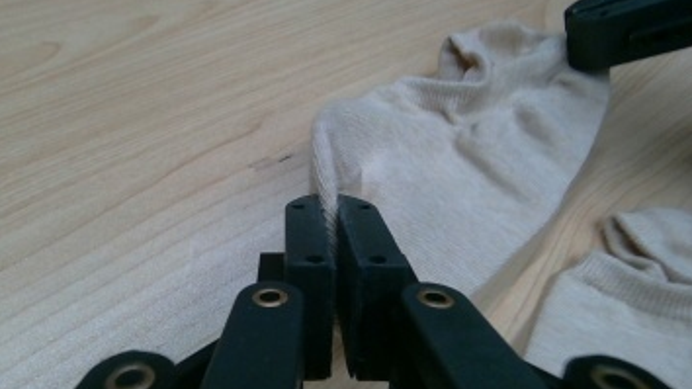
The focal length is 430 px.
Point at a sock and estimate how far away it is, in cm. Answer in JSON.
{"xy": [460, 145], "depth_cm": 16.9}
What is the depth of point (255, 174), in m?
0.165
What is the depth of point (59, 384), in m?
0.113
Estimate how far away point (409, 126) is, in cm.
16.8
